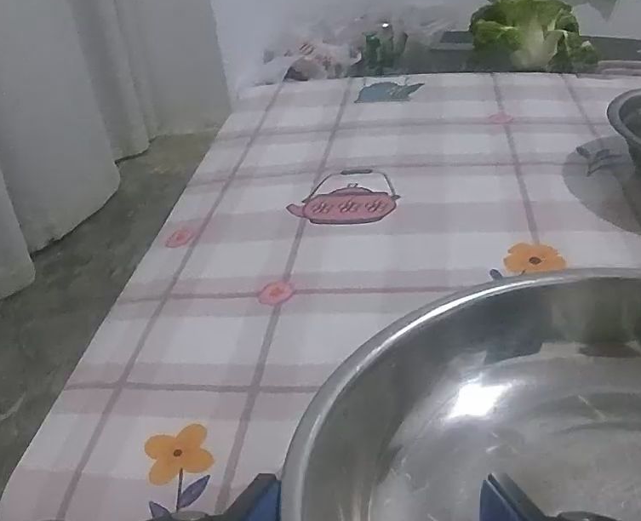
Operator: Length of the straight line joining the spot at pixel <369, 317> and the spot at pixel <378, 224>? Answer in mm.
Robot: 93 mm
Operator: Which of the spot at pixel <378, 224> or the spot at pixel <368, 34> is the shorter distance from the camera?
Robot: The spot at pixel <378, 224>
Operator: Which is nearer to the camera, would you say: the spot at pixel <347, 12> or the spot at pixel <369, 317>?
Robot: The spot at pixel <369, 317>
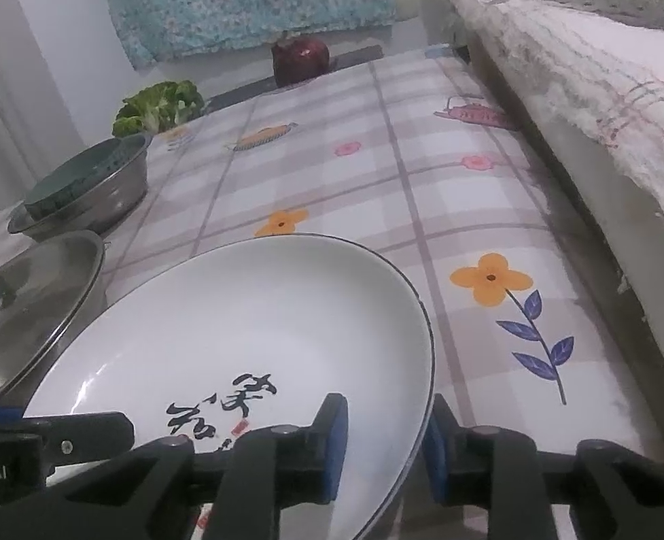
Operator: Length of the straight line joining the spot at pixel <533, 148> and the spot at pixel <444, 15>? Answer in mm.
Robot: 432 mm
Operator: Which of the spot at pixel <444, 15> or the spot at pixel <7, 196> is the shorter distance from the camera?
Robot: The spot at pixel <444, 15>
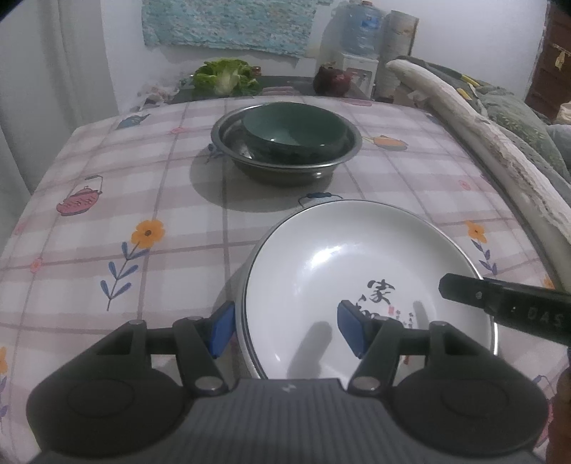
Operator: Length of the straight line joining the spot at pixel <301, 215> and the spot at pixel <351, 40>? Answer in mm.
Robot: 1898 mm
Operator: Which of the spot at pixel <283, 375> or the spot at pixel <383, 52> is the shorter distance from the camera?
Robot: The spot at pixel <283, 375>
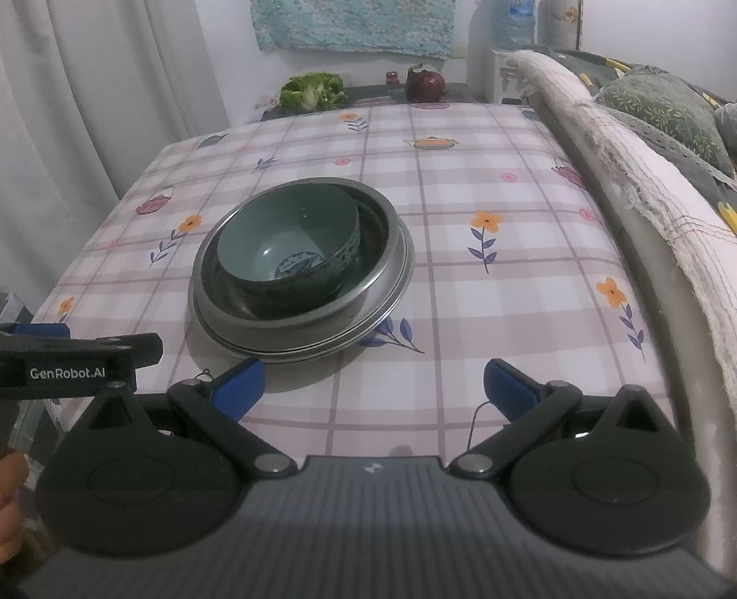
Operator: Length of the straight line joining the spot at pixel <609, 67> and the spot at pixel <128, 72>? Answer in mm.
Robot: 1922 mm
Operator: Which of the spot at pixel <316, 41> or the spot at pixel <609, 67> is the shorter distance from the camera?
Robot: The spot at pixel <609, 67>
